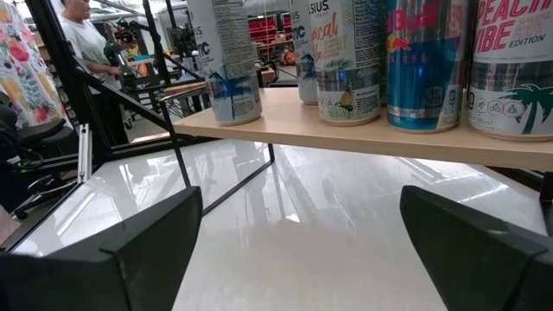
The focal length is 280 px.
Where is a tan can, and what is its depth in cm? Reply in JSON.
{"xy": [351, 60], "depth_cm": 22.5}
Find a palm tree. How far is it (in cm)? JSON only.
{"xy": [533, 97], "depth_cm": 16.3}
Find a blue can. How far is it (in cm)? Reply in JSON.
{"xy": [422, 64], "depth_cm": 19.2}
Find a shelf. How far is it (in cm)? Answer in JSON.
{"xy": [363, 137], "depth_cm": 22.1}
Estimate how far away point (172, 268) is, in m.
0.082
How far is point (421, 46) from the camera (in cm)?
18.7
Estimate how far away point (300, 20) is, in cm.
28.5
